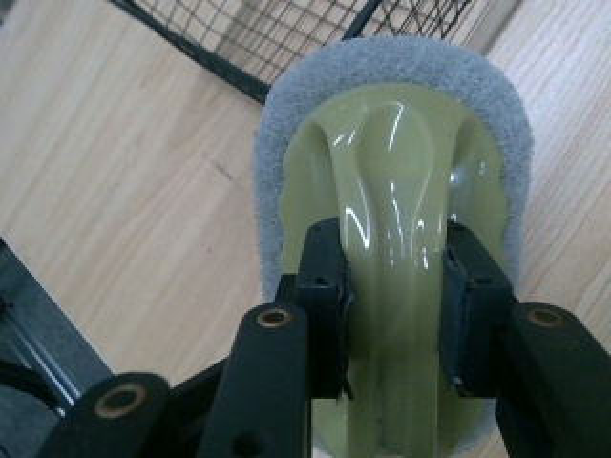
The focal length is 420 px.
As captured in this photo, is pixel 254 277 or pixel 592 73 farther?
pixel 254 277

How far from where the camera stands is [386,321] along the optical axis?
0.085m

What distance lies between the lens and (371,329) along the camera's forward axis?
8.6cm

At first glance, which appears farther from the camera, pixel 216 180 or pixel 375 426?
pixel 216 180

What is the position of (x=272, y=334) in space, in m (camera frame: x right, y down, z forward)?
(-0.005, 0.017, 0.069)

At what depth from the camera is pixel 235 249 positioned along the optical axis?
0.829 feet

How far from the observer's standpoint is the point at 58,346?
132.6 centimetres

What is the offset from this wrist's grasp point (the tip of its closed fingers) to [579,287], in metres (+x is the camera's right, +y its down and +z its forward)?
(0.102, 0.019, 0.062)

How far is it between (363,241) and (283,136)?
5.0 cm

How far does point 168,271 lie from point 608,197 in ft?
0.807

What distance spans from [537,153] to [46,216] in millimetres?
336

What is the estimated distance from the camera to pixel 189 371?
0.255m

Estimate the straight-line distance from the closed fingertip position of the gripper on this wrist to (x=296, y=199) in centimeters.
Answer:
2.7

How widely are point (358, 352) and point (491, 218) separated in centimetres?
5.1

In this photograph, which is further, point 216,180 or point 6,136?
point 6,136

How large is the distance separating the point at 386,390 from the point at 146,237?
23.3 centimetres

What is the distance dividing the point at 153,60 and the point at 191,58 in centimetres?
4.5

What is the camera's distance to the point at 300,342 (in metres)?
0.066

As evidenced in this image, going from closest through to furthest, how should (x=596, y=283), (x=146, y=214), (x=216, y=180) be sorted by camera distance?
(x=596, y=283), (x=216, y=180), (x=146, y=214)

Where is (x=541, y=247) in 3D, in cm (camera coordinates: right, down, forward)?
(11.0, 0.8, 18.3)

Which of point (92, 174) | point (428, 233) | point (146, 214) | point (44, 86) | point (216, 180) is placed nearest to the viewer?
point (428, 233)

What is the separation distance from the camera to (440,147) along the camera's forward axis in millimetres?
85

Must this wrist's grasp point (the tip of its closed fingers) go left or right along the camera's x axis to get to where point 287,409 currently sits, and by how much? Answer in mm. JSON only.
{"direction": "left", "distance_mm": 22}

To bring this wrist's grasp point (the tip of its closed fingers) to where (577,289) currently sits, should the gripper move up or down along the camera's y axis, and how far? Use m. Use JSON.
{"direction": "down", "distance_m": 0.019}

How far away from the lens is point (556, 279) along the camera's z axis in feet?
0.585

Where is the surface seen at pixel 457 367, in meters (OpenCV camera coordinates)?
(0.029, 0.027, 0.077)

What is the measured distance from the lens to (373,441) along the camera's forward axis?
0.088 m
